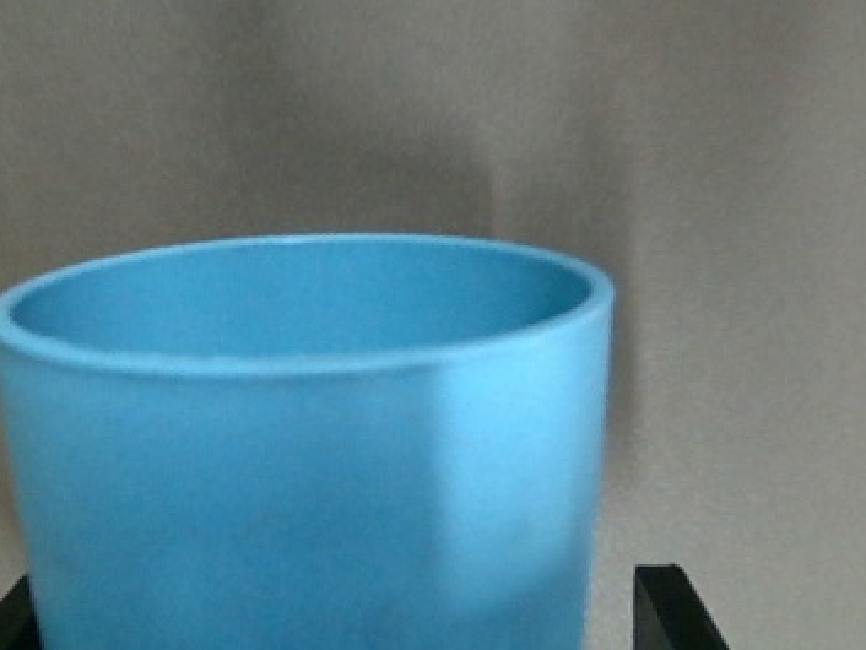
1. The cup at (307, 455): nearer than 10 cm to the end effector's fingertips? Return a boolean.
true
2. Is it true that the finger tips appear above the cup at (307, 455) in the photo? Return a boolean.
false
